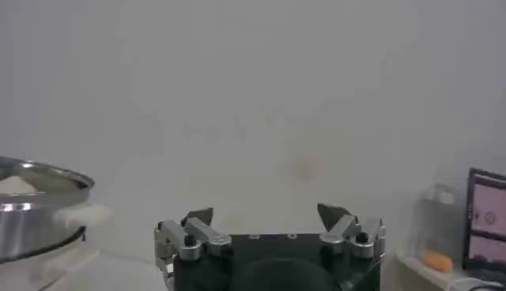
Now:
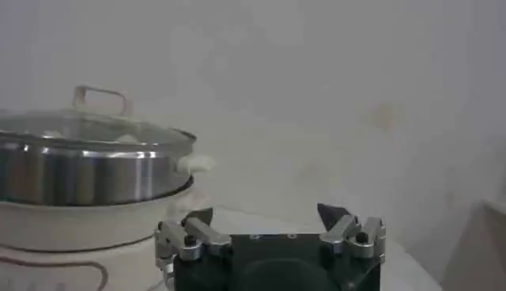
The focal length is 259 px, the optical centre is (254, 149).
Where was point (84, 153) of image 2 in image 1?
out of view
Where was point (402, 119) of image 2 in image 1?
[321, 172]
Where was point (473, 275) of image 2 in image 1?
out of view
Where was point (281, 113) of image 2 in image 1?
[206, 160]
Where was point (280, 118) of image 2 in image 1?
[205, 165]
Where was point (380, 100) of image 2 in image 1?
[302, 153]
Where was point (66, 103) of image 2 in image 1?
out of view
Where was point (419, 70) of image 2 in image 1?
[336, 129]
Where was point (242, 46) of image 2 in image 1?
[171, 91]
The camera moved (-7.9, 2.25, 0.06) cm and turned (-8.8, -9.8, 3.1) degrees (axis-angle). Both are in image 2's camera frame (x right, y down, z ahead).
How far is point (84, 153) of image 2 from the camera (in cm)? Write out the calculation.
In image 1: out of view, so can't triangulate
Estimated depth ~ 27.5 cm
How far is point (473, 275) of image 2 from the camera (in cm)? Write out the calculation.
In image 1: out of view, so can't triangulate
Estimated depth ~ 68.2 cm
